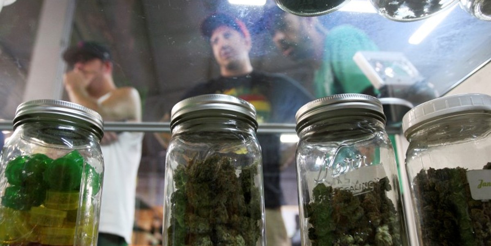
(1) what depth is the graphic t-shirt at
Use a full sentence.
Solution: In this image, the depth of the graphic t-shirt is roughly 267 cm.
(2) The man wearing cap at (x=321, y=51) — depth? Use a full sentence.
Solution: The man wearing cap at (x=321, y=51) sits 236 cm from the camera.
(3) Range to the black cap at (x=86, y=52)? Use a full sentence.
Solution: Looking through the camera, the black cap at (x=86, y=52) is about 241 cm away.
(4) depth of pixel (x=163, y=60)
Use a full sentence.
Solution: From the lens, pixel (x=163, y=60) is about 237 cm away.
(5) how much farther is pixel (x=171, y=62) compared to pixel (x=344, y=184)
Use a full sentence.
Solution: From the viewpoint, pixel (x=171, y=62) is farther than pixel (x=344, y=184) by approximately 57 cm.
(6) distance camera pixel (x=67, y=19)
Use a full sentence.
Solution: The estimated depth of pixel (x=67, y=19) from the camera is 229 cm.
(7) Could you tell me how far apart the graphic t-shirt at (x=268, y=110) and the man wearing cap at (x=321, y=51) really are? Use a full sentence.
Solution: The actual distance between the graphic t-shirt at (x=268, y=110) and the man wearing cap at (x=321, y=51) is close to 45 cm.
